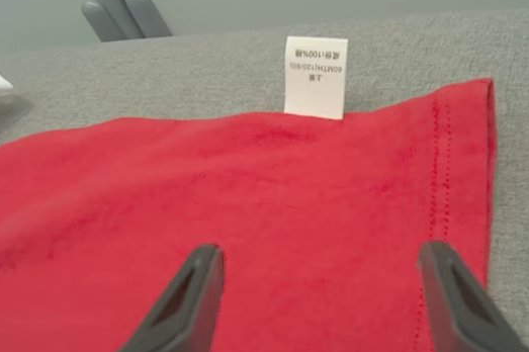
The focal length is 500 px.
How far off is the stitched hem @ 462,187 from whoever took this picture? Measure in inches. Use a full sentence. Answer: The stitched hem @ 462,187 has a depth from the camera of 6.2 inches.
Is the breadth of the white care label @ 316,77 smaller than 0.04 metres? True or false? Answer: true
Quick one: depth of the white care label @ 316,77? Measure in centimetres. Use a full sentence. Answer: The white care label @ 316,77 lies at roughly 19.3 centimetres from the camera.
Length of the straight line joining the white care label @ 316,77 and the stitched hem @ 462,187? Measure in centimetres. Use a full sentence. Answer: Measured point to point, the white care label @ 316,77 and the stitched hem @ 462,187 are 7.3 centimetres apart.
